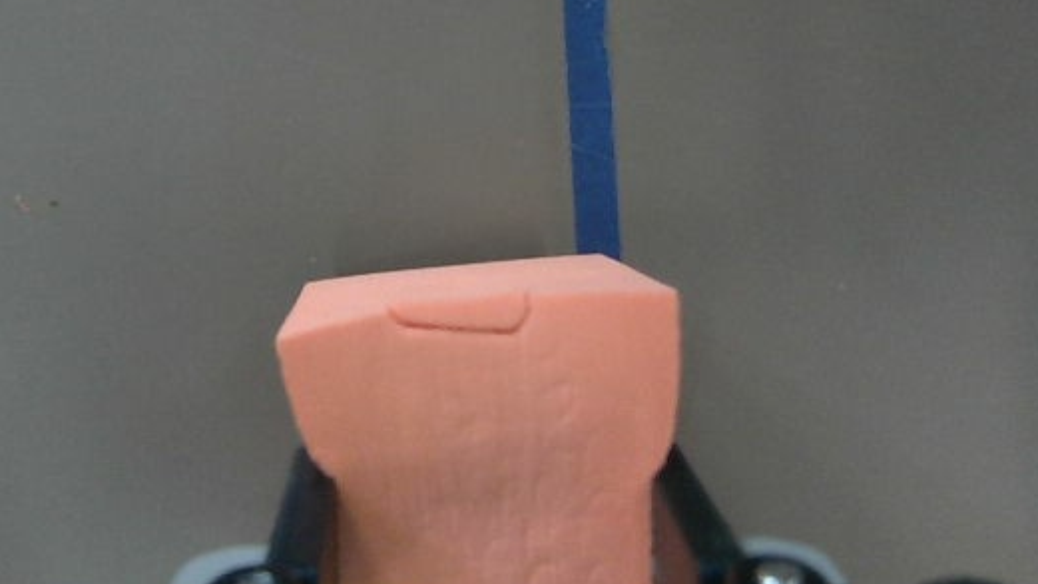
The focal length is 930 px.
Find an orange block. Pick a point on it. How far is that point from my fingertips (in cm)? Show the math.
Where the fingertips would meet: pixel (485, 496), depth ~ 16.0 cm
Orange block: pixel (485, 407), depth ~ 14.2 cm
Ahead = object depth - fingertip depth = 14.2 - 16.0 = -1.8 cm
Right of the fingertips ~ -0.1 cm
Down from the fingertips ~ -2.0 cm
Distance = sqrt(ahead**2 + right**2 + down**2) = sqrt((-1.8)**2 + (-0.1)**2 + (-2.0)**2) = 2.7 cm
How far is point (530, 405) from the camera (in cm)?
14.1
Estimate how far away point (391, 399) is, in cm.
14.3
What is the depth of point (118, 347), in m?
0.207
